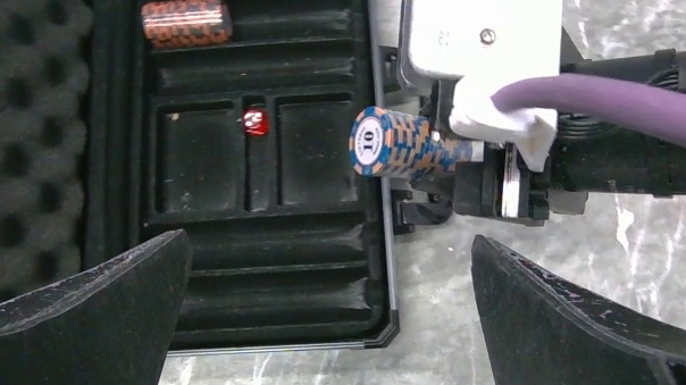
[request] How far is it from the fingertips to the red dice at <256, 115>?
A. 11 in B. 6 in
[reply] A.
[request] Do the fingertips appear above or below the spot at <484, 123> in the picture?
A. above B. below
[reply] B.
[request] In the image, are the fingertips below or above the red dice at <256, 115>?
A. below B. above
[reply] A.
